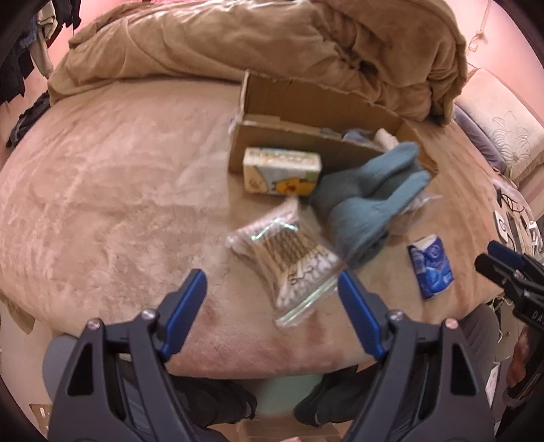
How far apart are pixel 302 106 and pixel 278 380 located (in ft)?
2.226

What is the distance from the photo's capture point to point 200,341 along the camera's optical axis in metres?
0.139

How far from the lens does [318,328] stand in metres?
0.160

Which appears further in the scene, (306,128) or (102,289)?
(306,128)

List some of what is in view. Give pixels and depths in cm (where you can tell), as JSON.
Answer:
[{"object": "small printed carton", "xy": [281, 172], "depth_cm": 16.8}, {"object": "heaped tan duvet", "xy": [272, 44], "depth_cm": 28.5}, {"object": "blue tissue pack", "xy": [430, 267], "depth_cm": 18.5}, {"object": "open cardboard box", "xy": [289, 146], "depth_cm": 17.6}, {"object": "pillow", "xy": [500, 119]}]

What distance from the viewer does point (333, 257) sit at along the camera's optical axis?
158 mm

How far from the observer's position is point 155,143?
22.3 centimetres

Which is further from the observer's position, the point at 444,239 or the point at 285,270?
the point at 444,239

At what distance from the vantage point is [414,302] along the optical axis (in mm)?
181

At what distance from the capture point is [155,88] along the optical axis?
0.313m

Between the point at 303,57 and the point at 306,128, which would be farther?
the point at 303,57

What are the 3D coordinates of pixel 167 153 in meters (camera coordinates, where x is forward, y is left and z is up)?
(0.213, 0.119, 0.077)

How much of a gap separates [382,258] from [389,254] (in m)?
0.012

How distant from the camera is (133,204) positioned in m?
0.174

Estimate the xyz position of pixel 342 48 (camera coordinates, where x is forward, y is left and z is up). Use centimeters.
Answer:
(32.5, -16.0, 37.8)

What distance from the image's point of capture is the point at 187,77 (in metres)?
0.348

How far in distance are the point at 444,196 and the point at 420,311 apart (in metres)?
0.233

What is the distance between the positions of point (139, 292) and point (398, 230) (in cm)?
25.5
